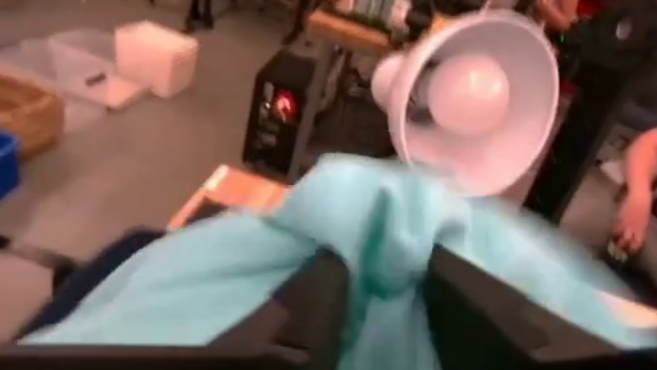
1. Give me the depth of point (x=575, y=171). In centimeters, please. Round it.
roughly 44 cm
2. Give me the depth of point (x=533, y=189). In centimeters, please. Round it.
roughly 48 cm
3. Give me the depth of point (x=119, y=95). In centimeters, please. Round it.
roughly 231 cm
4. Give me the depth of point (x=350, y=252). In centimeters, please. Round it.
roughly 10 cm
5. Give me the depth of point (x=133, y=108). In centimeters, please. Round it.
roughly 237 cm
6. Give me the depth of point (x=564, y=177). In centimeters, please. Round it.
roughly 45 cm
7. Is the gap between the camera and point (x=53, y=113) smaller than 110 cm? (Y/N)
N
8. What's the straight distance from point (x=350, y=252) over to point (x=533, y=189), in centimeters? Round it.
roughly 44 cm
